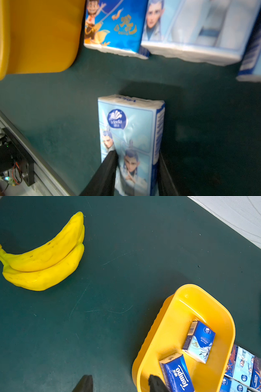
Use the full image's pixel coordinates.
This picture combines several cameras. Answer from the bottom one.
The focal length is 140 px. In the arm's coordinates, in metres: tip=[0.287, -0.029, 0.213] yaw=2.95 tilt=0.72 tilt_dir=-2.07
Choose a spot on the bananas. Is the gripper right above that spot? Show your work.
Bananas: at (44, 257)
Where the gripper would land: (96, 353)
Error right in the image: about -0.095 m
Error up in the image: about 0.153 m
Image right, in the arm's axes = (cos(yaw), sin(yaw)) = (cos(2.95), sin(2.95)) = (-0.982, 0.190)
Image up, in the arm's axes = (-sin(yaw), cos(yaw)) = (-0.190, -0.982)
Move = error right * image right + error up * image up = -0.095 * (-0.982, 0.190) + 0.153 * (-0.190, -0.982) = (0.064, -0.168) m
New position = tip + move = (0.287, -0.029) + (0.064, -0.168) = (0.351, -0.197) m
Length of the move = sqrt(0.064^2 + (-0.168)^2) = 0.180 m
Lined up (within 0.02 m)? 0.180 >= 0.02, so no
